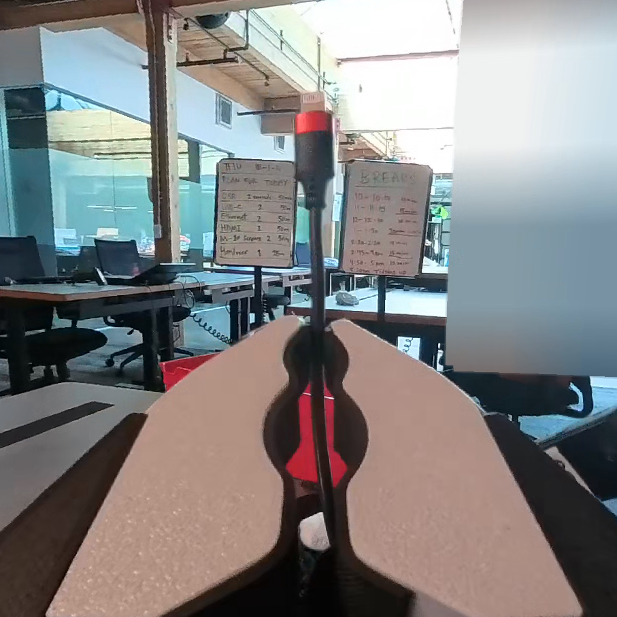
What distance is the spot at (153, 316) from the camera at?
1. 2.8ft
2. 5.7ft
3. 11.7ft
3. 11.7ft
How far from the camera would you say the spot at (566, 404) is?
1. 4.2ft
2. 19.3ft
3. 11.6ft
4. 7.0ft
4. 7.0ft
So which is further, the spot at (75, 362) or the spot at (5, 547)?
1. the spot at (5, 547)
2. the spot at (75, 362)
2. the spot at (75, 362)
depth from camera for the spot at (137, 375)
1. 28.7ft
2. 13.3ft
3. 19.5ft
2. 13.3ft
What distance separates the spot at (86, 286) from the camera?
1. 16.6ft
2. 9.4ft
2. 9.4ft
